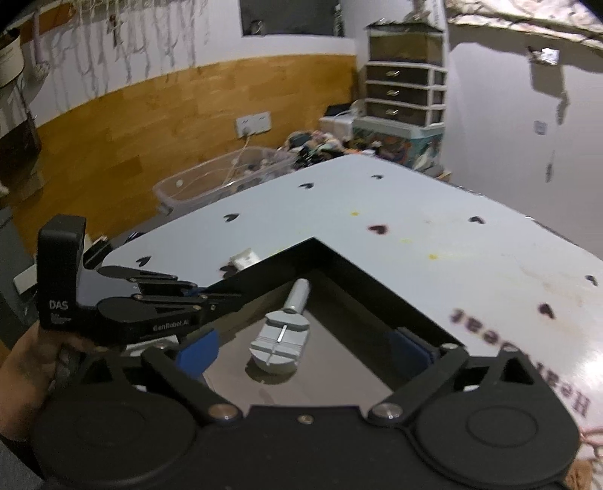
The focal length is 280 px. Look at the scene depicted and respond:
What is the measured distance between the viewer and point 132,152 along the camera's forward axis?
86.1 cm

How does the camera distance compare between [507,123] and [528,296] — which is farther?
[507,123]

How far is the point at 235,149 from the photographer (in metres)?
1.14

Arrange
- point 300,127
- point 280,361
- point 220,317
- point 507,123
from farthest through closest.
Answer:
point 300,127, point 507,123, point 220,317, point 280,361

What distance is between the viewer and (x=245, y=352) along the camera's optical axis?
10.87 inches

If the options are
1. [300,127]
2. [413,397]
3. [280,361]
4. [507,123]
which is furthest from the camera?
[300,127]

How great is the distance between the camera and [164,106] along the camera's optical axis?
0.85 metres

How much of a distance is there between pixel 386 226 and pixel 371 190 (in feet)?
0.46

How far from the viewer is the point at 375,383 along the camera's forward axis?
23.9cm

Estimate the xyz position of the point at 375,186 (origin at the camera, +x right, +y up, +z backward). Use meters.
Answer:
(0.146, 0.159, -0.573)

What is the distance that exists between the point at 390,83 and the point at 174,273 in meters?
1.16

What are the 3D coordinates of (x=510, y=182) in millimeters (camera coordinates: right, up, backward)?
(911, 354, -980)

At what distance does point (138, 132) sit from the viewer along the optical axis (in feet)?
2.76

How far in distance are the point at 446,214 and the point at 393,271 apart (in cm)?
20.2

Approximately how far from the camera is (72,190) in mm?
760

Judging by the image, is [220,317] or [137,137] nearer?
[220,317]

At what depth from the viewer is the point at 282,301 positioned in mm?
322

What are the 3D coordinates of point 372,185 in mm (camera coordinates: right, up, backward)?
(140, 164, -579)

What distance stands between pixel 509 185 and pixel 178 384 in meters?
1.37

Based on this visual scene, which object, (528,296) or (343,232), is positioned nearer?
(528,296)

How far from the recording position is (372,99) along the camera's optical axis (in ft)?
3.71

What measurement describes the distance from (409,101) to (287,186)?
81.4cm

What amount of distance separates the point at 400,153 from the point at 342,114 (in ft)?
1.50
